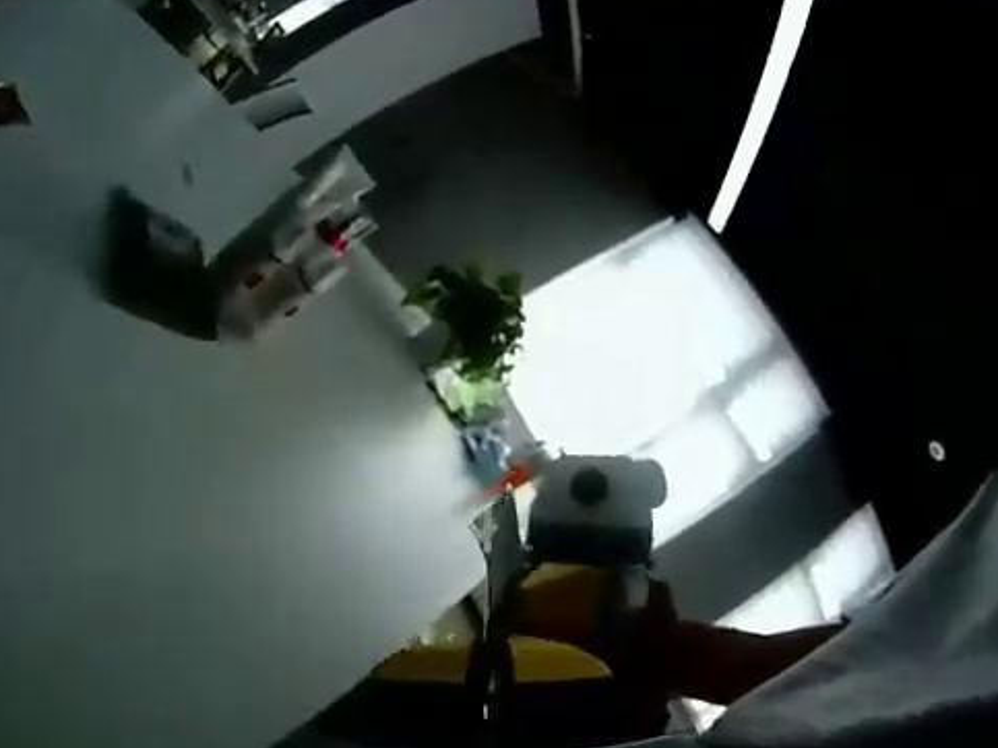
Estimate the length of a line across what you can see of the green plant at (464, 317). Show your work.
Actual span ≈ 33.0 cm
Opposite edges: (464, 267), (464, 377)
Apparent span = 377 - 267 = 110 px
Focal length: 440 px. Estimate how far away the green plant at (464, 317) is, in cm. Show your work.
Distance from the camera = focal length * actual span / apparent span = 440 * 33.0 / 110 = 132.0 cm
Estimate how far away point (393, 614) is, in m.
0.358
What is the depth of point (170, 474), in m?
0.207
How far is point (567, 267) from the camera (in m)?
2.660
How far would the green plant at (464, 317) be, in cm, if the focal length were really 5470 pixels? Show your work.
Distance from the camera = focal length * actual span / apparent span = 5470 * 33.0 / 110 = 1641.0 cm
